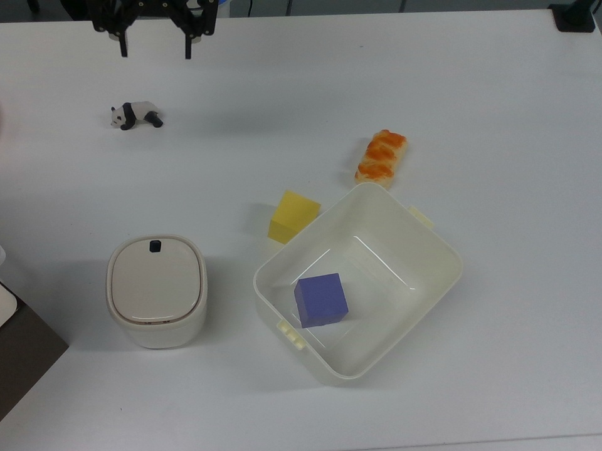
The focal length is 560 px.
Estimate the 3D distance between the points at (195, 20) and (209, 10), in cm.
4.0
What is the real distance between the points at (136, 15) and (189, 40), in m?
0.077
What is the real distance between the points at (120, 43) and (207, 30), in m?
0.106
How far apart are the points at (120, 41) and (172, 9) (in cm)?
8.7
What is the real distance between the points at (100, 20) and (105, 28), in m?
0.014
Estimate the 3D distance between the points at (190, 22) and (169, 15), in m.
0.042
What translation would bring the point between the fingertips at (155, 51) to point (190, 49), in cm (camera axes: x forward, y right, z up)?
-1.2, 4.4, -0.1
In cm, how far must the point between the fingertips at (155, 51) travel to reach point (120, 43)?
4.8
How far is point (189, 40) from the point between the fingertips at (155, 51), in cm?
5.1
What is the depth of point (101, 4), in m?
0.603
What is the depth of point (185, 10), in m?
0.636
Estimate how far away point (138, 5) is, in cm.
59.6
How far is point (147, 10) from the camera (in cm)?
61.5
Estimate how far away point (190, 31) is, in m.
0.645
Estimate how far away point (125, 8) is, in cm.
63.0
